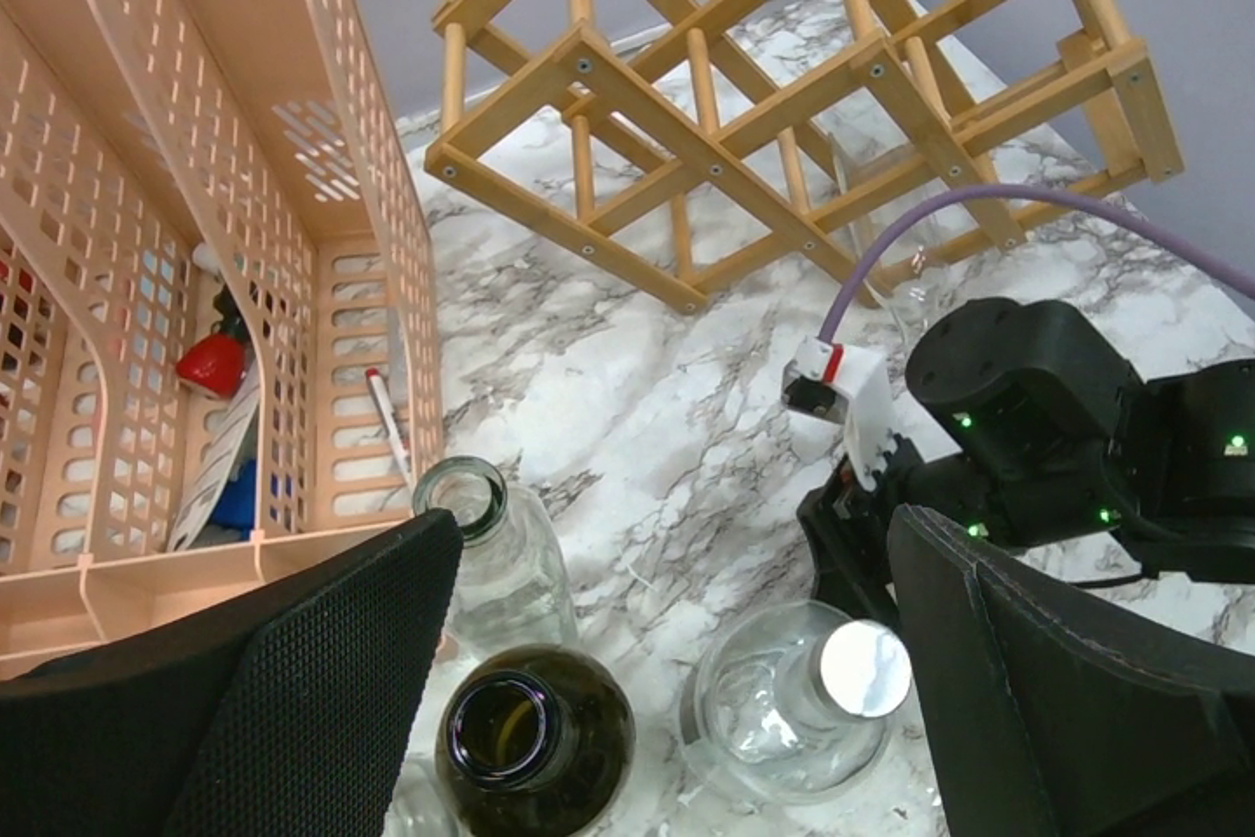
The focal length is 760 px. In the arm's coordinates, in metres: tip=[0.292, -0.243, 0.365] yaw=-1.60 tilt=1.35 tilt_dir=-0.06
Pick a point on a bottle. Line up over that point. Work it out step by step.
Bottle: at (535, 745)
Where the gripper would land: (619, 719)
Error right in the image ≈ -0.027 m
Error up in the image ≈ -0.036 m
Image right, in the arm's axes = (cos(yaw), sin(yaw)) = (cos(-1.60), sin(-1.60)) = (-0.029, -1.000)
Image up, in the arm's axes = (-sin(yaw), cos(yaw)) = (1.000, -0.029)
Move = error right × image right + error up × image up = -0.027 × (-0.029, -1.000) + (-0.036) × (1.000, -0.029) = (-0.035, 0.028) m
Target = tip + move = (0.292, -0.243) + (-0.035, 0.028) = (0.257, -0.215) m
Distance to move = √((-0.035)² + 0.028²) = 0.045 m
Lined up already (within 0.02 m)? 0.045 ≥ 0.02, so no
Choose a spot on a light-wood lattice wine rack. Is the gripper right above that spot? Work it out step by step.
Light-wood lattice wine rack: at (689, 152)
Where the gripper would land: (619, 719)
Error right in the image ≈ 0.021 m
Error up in the image ≈ 0.282 m
Image right, in the arm's axes = (cos(yaw), sin(yaw)) = (cos(-1.60), sin(-1.60)) = (-0.029, -1.000)
Image up, in the arm's axes = (-sin(yaw), cos(yaw)) = (1.000, -0.029)
Move = error right × image right + error up × image up = 0.021 × (-0.029, -1.000) + 0.282 × (1.000, -0.029) = (0.281, -0.029) m
Target = tip + move = (0.292, -0.243) + (0.281, -0.029) = (0.573, -0.272) m
Distance to move = √(0.281² + (-0.029)²) = 0.282 m
Lined up (within 0.02 m)? 0.282 ≥ 0.02, so no
